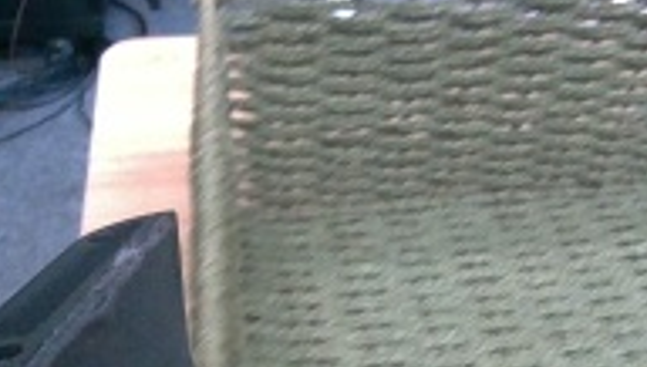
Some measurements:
By my estimate, the spot at pixel (129, 5) is 181.1 centimeters from the camera.
Of the spot at pixel (45, 1) and the spot at pixel (507, 28), the more remote from the camera is the spot at pixel (45, 1).
The spot at pixel (581, 139) has a depth from the camera of 34.1 centimeters.
The spot at pixel (631, 331) appears at a camera distance of 29.3 centimeters.
The distance from the camera to the spot at pixel (264, 159) is 32.6 centimeters.
